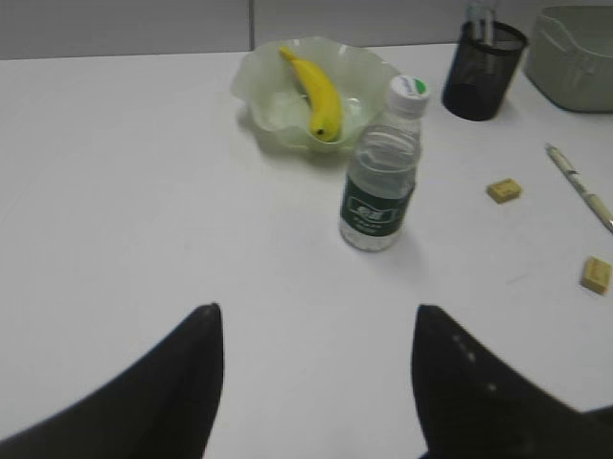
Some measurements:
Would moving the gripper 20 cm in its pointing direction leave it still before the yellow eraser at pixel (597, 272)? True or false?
true
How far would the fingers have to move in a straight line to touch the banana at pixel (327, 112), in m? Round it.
0.43 m
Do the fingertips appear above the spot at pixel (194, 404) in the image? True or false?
true
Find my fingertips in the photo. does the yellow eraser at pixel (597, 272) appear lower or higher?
higher
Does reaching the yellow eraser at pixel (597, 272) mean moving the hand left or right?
right
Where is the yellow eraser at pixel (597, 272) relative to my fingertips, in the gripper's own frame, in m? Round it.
0.27 m right / 0.14 m down / 0.30 m forward
